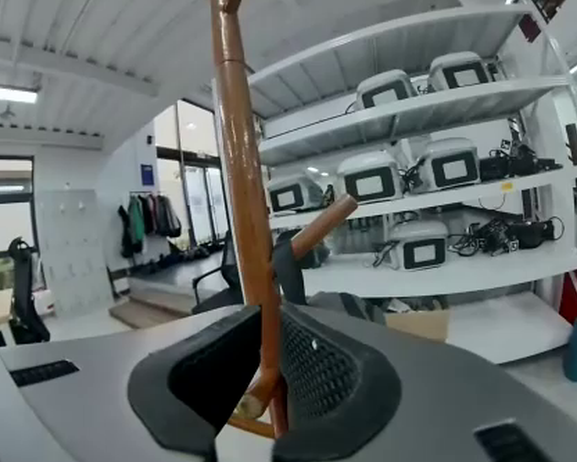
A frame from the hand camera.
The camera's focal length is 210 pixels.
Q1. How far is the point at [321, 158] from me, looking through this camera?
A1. 1.50 m

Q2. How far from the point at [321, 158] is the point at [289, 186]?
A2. 0.44 m

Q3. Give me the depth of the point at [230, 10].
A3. 0.15 m

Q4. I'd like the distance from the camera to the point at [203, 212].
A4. 5.44 m

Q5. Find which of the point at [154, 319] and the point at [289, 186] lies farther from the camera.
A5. the point at [154, 319]

